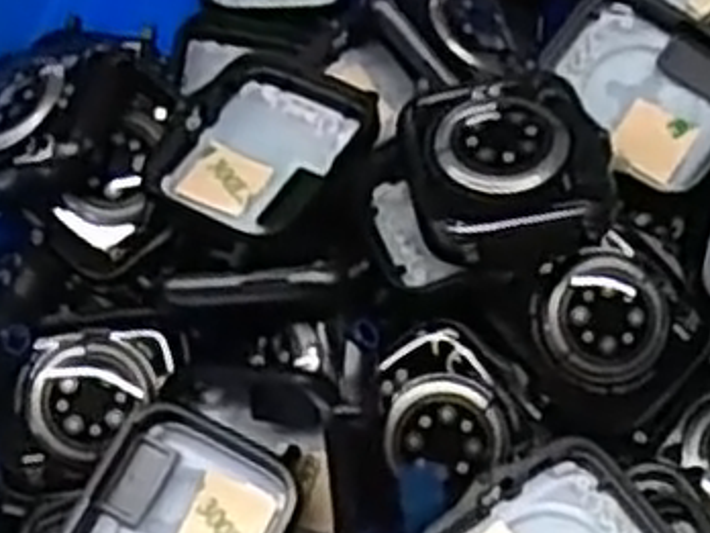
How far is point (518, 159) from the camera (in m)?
0.26
